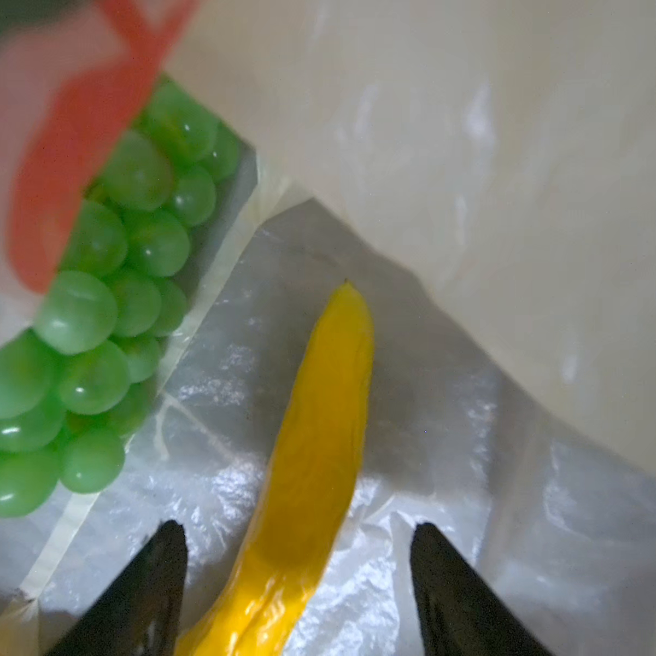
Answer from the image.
1. If a tool must reach the yellow banana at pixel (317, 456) from the side facing the green fruit at pixel (76, 317), is that right or left, from the camera's view?
left
2. When passing the green fruit at pixel (76, 317) over to the yellow banana, does the object travel rightward in the photo?
yes
3. If you swept your eyes up from the bottom edge of the picture, which of the yellow banana or the green fruit at pixel (76, 317) would you come to first?
the yellow banana
4. If pixels are streamed from the bottom row upward, does the yellow banana arrive before the green fruit at pixel (76, 317)?
yes
